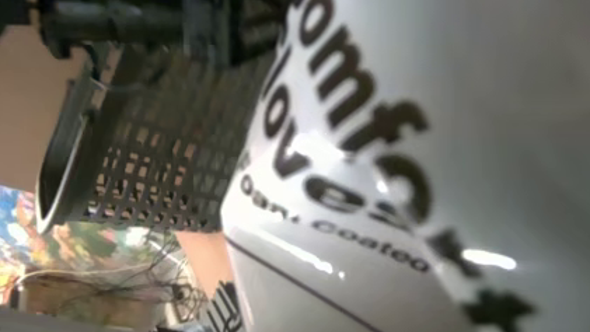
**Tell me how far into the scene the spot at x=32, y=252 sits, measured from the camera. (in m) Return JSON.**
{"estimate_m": 2.421}

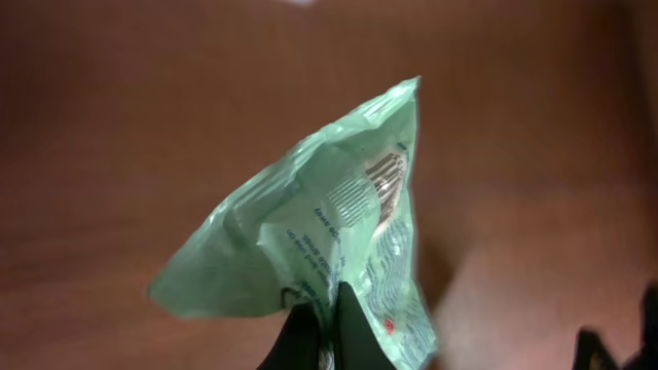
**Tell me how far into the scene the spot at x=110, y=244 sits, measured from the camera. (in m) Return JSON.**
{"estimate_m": 0.305}

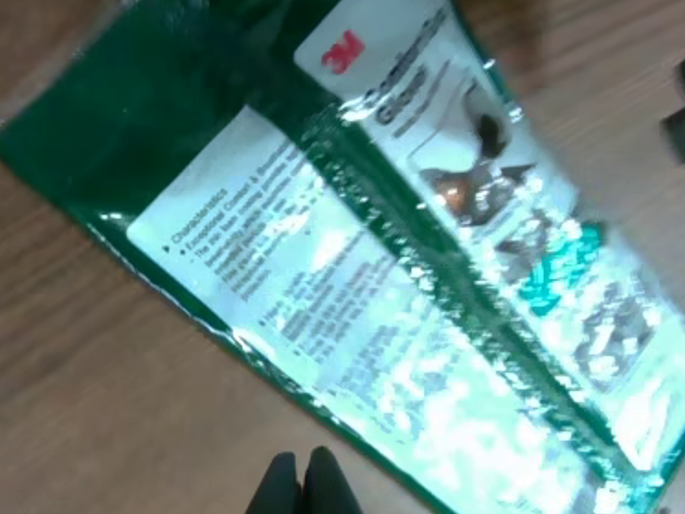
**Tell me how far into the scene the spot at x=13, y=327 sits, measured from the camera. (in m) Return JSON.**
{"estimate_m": 0.152}

